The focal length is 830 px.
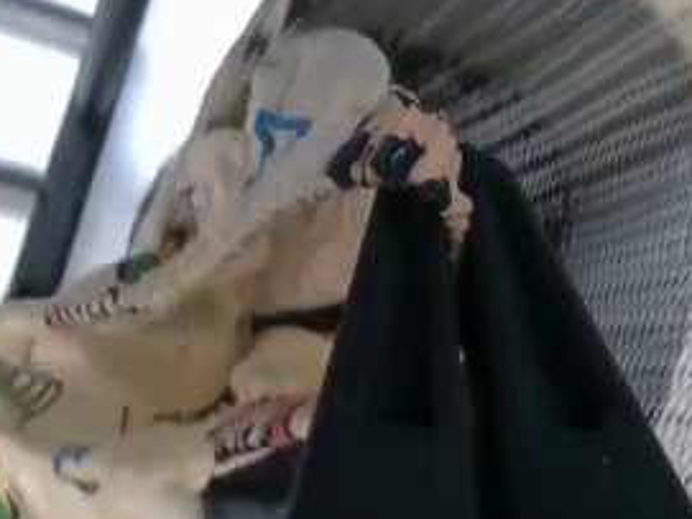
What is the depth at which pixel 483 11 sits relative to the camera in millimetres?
588

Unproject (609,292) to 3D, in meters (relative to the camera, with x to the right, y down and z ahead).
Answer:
(0.199, 0.024, 0.623)

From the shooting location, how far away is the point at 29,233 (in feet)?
2.132

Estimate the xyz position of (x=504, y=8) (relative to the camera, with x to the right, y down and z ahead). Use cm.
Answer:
(11.5, -18.2, 58.2)

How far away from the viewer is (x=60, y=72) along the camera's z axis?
2.201ft

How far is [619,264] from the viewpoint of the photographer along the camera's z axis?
2.039ft

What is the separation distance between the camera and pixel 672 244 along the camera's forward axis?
1.882ft

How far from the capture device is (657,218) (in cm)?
59.6

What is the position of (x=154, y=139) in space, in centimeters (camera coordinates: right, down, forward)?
(-16.1, -10.3, 69.8)

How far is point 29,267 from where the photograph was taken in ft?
2.109

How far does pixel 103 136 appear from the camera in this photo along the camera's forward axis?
0.675 meters

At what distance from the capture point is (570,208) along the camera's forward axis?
2.252ft
